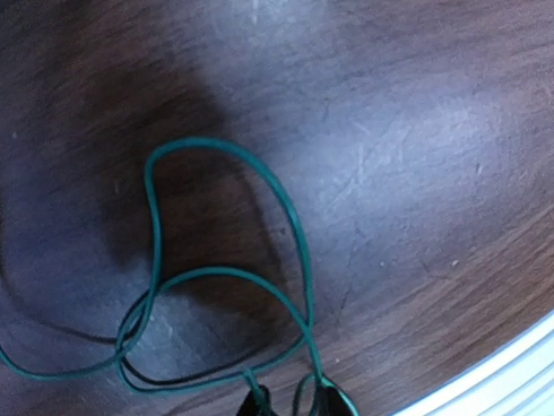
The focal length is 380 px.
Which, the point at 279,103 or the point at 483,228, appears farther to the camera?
the point at 483,228

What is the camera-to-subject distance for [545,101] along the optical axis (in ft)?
0.345

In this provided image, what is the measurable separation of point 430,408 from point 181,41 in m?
0.170

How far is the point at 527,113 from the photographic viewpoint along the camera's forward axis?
10.5 centimetres

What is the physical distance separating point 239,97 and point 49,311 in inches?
3.27

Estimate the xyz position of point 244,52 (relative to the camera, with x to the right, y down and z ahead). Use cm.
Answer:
(-0.8, -3.7, 8.5)

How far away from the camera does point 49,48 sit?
76mm

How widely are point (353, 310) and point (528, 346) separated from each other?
0.107 metres

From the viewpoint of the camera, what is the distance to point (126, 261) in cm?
9.7

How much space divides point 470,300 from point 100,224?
0.127 m

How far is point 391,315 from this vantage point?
12.1 centimetres

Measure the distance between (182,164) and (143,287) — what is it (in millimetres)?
37

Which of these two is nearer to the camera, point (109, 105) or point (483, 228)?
point (109, 105)

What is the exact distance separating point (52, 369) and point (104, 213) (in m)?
0.062

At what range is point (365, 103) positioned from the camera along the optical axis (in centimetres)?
9.5

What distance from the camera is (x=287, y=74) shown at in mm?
89

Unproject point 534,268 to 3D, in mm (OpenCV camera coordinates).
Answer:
(105, 25, 130)

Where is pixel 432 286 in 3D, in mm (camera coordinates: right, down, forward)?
(53, 27, 120)

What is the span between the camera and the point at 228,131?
9.1cm

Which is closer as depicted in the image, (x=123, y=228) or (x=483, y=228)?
(x=123, y=228)

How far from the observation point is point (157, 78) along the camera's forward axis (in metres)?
0.084
